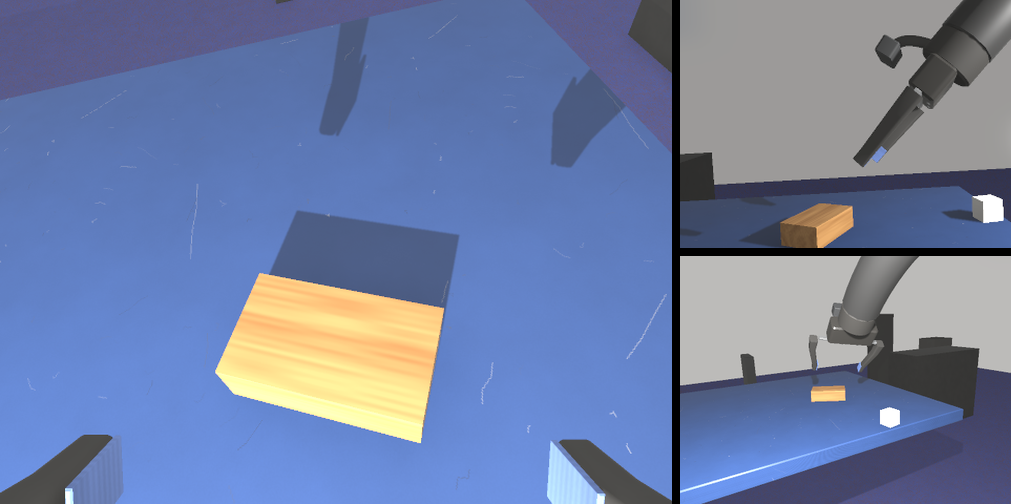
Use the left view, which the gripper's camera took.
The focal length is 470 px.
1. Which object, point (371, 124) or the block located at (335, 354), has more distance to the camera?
Point (371, 124)
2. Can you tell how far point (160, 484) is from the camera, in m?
Approximately 0.213 m
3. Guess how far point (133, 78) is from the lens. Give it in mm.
Approximately 412 mm
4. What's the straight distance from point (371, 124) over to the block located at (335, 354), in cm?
Approximately 19.1 cm
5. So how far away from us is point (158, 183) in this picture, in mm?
Approximately 331 mm
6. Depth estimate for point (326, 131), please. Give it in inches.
Approximately 13.5 in
